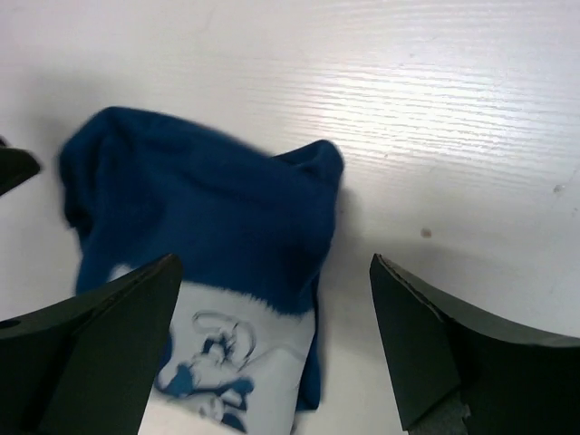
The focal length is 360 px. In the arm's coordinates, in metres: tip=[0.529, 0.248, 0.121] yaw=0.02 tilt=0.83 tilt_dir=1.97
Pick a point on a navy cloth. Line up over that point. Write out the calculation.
Navy cloth: at (158, 185)
Where the gripper would land: (321, 238)
Offset right in the image ≈ -0.112 m
Offset up in the image ≈ 0.029 m
Image right, in the arm's axes = (cos(yaw), sin(yaw)) = (cos(0.02), sin(0.02)) = (1.000, 0.020)
Image up, in the arm's axes = (-sin(yaw), cos(yaw)) = (-0.020, 1.000)
Move = offset right × image right + offset up × image up = -0.112 × (1.000, 0.020) + 0.029 × (-0.020, 1.000) = (-0.113, 0.027) m
New position = tip + move = (0.529, 0.248) + (-0.113, 0.027) = (0.416, 0.275) m
Distance to move = √((-0.113)² + 0.027²) = 0.116 m
Lined up to begin with (within 0.02 m)? 0.116 ≥ 0.02, so no
